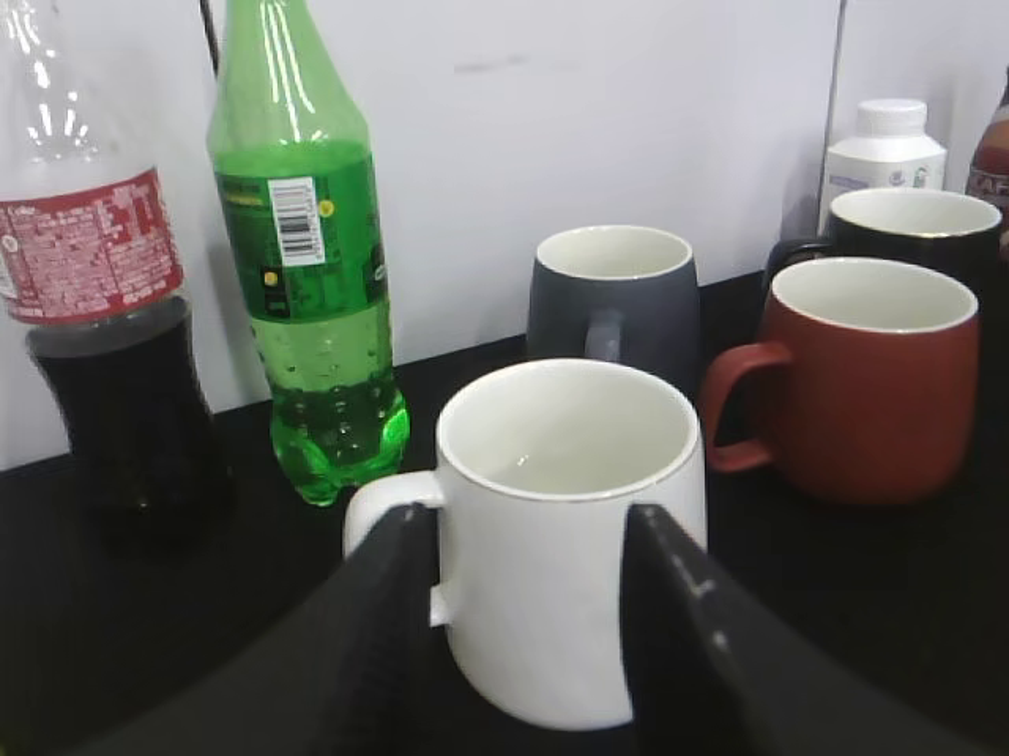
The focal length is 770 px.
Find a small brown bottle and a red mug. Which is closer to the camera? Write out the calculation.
Small brown bottle: at (989, 166), depth: about 54.0 cm
Red mug: at (860, 386), depth: about 30.2 cm
Comparison: 30.2 < 54.0
Closer to the camera: red mug
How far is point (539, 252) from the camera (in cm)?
39.4
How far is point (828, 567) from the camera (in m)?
0.293
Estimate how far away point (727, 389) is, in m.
0.317
